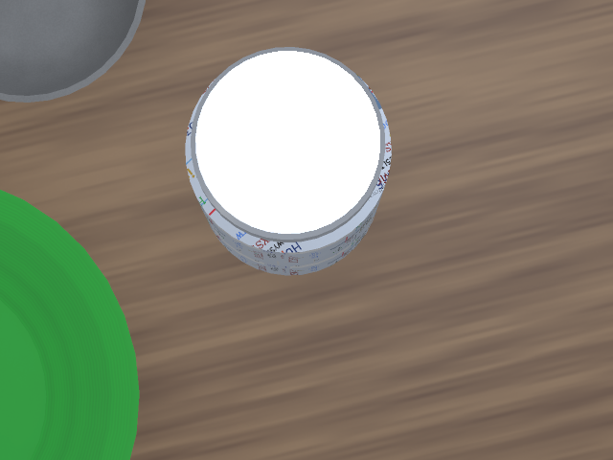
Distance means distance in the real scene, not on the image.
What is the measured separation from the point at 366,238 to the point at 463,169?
0.054 meters

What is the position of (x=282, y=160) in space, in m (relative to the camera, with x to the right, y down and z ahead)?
(-0.009, -0.026, 0.656)

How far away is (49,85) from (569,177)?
23.7cm

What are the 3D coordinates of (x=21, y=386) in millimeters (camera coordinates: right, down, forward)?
(-127, 70, 774)

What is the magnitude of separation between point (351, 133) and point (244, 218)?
0.168 feet

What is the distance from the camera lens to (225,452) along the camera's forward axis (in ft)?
2.544

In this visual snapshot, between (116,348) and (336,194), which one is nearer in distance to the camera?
(336,194)

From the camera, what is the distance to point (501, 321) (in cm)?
78.2

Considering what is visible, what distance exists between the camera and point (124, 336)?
2.499 feet

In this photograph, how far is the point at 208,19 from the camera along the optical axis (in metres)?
0.797

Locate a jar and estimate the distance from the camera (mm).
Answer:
(288, 159), 656 mm

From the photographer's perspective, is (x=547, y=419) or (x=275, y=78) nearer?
(x=275, y=78)

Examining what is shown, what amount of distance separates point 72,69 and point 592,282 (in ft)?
0.829

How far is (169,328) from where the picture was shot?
78.1cm

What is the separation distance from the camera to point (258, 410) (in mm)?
778

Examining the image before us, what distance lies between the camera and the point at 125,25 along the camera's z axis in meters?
0.774

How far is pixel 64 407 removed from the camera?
2.526ft
